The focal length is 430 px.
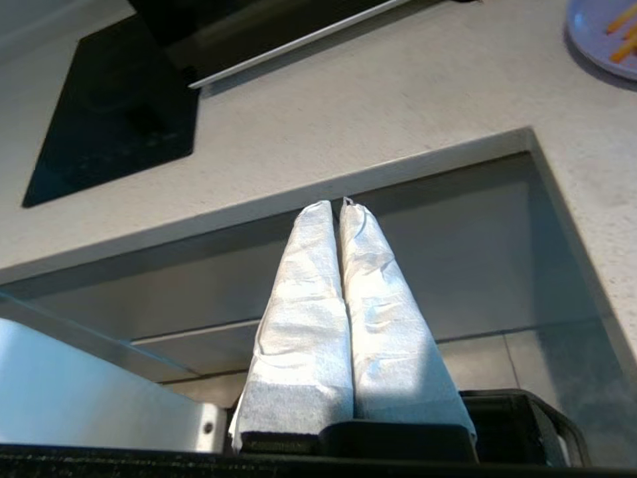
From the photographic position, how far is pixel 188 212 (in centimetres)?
51.1

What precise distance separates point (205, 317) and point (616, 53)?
69.2cm

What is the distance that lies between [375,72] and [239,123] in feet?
0.612

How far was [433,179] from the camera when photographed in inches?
18.67

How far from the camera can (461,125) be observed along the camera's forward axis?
451mm

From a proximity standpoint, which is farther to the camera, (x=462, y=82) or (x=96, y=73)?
(x=96, y=73)

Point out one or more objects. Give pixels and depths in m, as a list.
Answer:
- notch [529, 139]: 0.435 m
- plate [598, 44]: 0.436 m

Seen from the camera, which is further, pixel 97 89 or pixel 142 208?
pixel 97 89

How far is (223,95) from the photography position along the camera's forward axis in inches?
23.80

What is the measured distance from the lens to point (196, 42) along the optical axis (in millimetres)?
580

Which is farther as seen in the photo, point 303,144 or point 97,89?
point 97,89

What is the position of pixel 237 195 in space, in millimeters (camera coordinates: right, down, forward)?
(-98, -52, 502)

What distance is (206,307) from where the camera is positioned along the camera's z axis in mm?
749

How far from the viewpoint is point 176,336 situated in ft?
2.843

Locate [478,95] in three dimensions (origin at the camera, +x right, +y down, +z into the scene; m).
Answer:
(0.168, -0.152, 0.463)

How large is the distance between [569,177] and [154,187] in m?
0.469

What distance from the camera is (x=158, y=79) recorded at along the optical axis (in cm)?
66.6

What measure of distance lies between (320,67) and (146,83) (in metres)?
0.301
